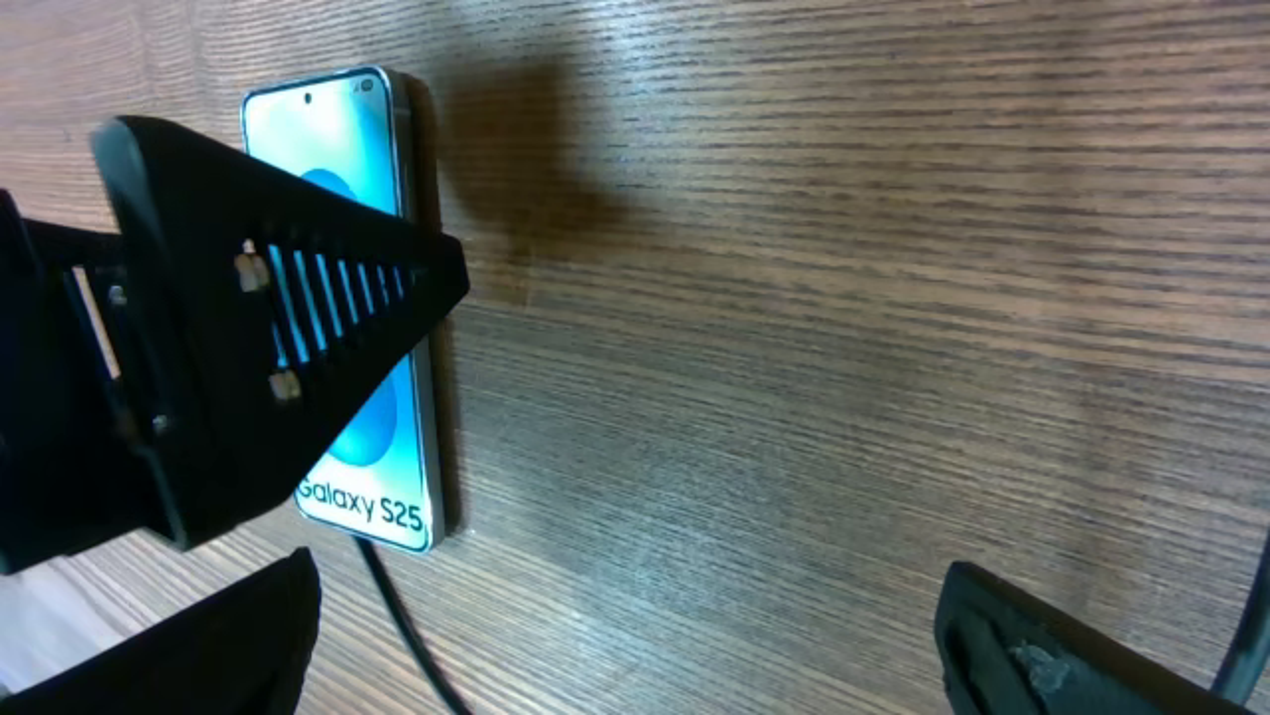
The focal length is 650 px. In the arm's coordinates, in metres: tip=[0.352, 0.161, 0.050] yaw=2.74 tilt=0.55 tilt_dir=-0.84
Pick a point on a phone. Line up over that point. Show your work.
Phone: at (324, 122)
Spot straight below the gripper: (758, 462)
Error right in the image ≈ -0.130 m
Error up in the image ≈ 0.082 m
Image right, in the arm's axes = (cos(yaw), sin(yaw)) = (cos(2.74), sin(2.74)) = (-0.920, 0.391)
Image up, in the arm's axes = (-sin(yaw), cos(yaw)) = (-0.391, -0.920)
Move = error right * image right + error up * image up = -0.130 * (-0.920, 0.391) + 0.082 * (-0.391, -0.920) = (0.088, -0.126) m
Goal = tip + move = (0.352, 0.161) + (0.088, -0.126) = (0.440, 0.035) m
Distance to move = sqrt(0.088^2 + (-0.126)^2) = 0.154 m
Lined up before moving (within 0.02 m)? 0.154 >= 0.02, so no
